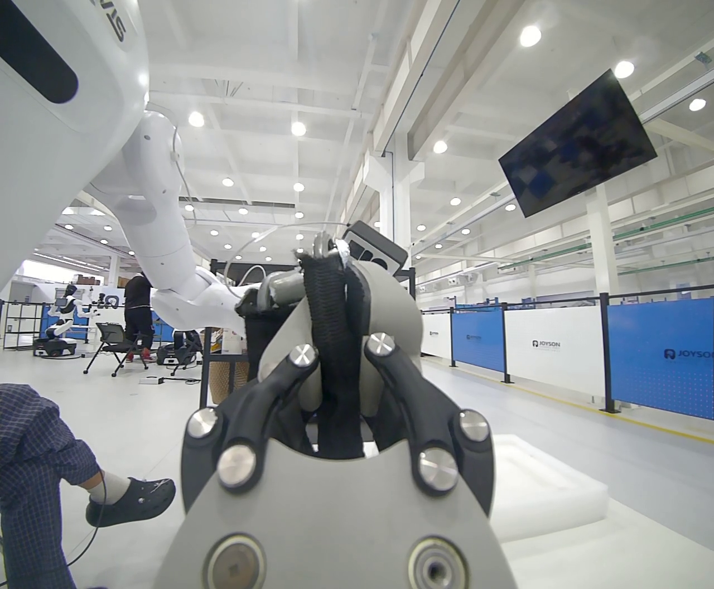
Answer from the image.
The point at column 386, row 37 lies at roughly 3114 mm from the camera.
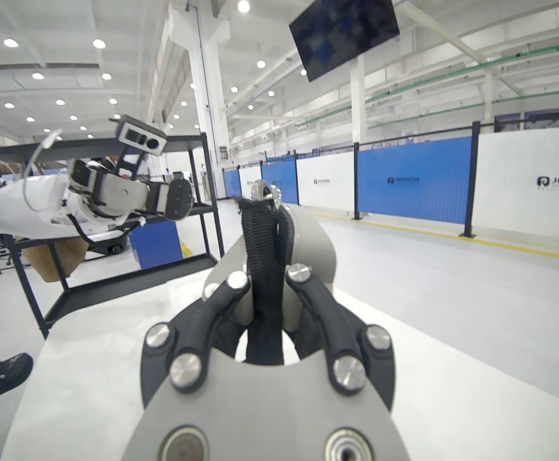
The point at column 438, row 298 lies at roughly 1419 mm from the camera.
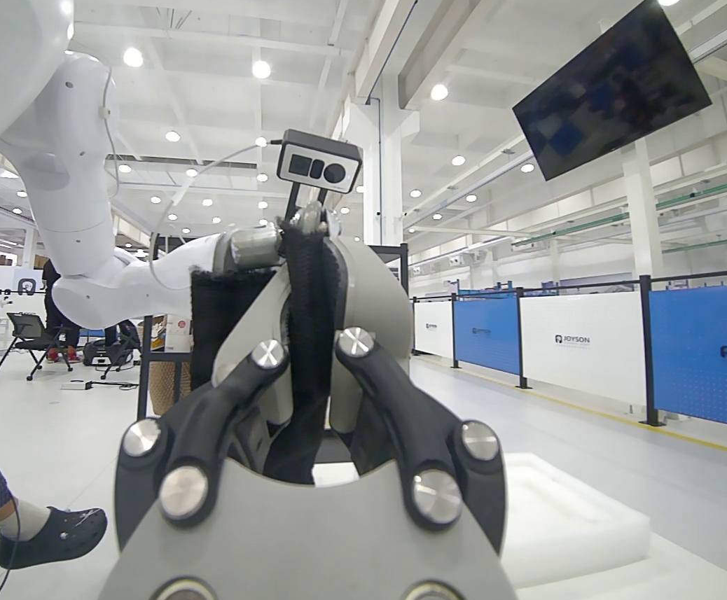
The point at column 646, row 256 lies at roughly 2834 mm from the camera.
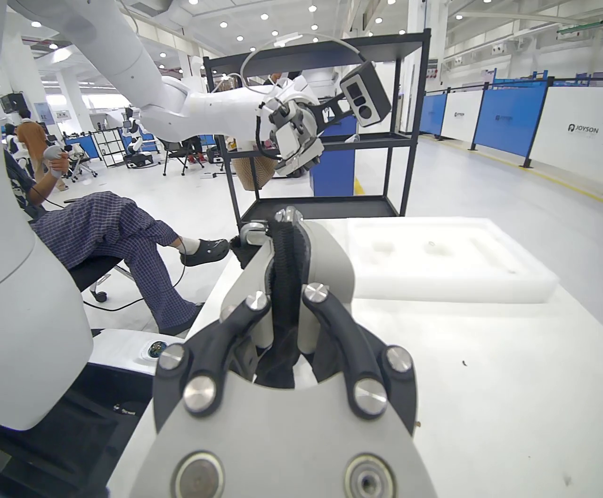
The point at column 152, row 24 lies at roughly 4014 mm from the camera.
